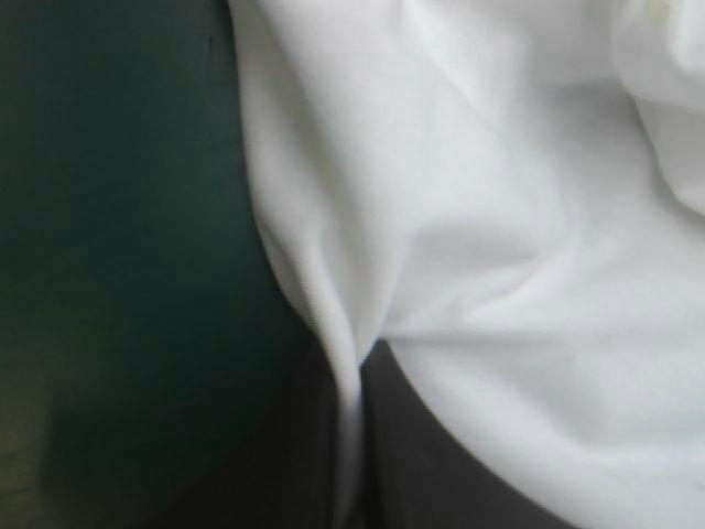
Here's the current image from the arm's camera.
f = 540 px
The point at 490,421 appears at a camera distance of 4.9 inches.
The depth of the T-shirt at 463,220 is 4.7 inches.
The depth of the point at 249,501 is 2.5 inches.
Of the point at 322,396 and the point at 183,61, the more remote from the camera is the point at 183,61.
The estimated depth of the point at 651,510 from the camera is 5.2 inches.
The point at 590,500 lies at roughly 5.1 inches from the camera.
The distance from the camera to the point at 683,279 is 5.3 inches.
